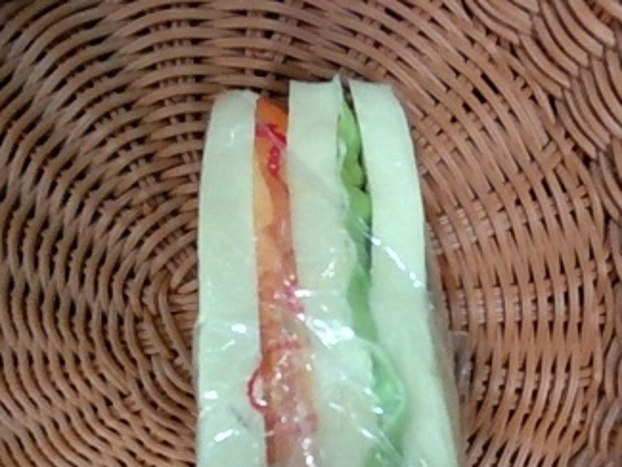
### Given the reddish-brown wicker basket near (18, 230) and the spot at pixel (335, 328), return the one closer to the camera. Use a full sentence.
In the comparison between the reddish-brown wicker basket near (18, 230) and the spot at pixel (335, 328), the closer to the camera is the spot at pixel (335, 328).

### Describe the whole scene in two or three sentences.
The camera looks down at brown woven wicker that fills the background. A plastic-wrapped item made of pale layers with orange-red and green strips between them runs from the middle of the frame off the bottom edge. No gripper fingers are visible.

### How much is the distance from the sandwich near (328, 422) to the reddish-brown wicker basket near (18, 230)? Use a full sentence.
Measured point to point, the sandwich near (328, 422) and the reddish-brown wicker basket near (18, 230) are 14 cm apart.

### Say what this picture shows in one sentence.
A sandwich in clear plastic wrap, with orange-red and green filling layers between pale bread slices, lies on a brown woven wicker surface.

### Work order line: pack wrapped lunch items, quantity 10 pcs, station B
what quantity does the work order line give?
10 pcs

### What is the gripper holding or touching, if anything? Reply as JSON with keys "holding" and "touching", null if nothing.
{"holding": null, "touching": null}

